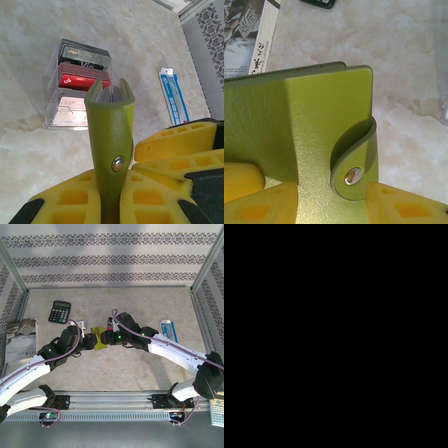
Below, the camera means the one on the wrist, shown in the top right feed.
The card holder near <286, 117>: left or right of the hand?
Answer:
left
